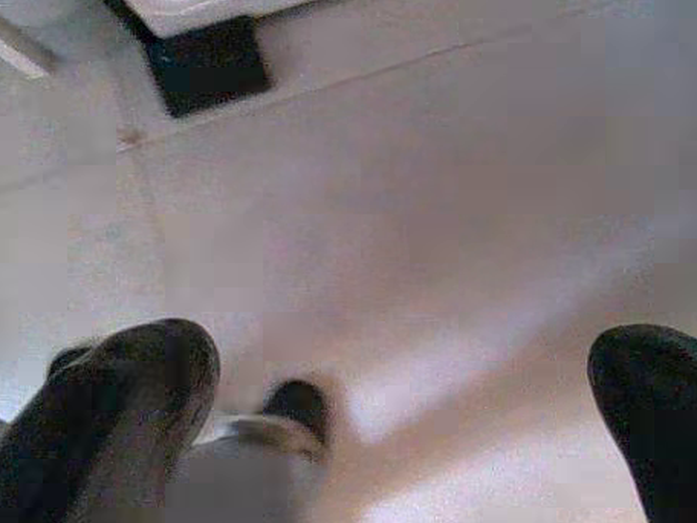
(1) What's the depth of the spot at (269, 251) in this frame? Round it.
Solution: 64cm
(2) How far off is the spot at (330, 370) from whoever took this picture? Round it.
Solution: 62cm
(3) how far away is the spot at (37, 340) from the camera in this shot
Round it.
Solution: 65cm
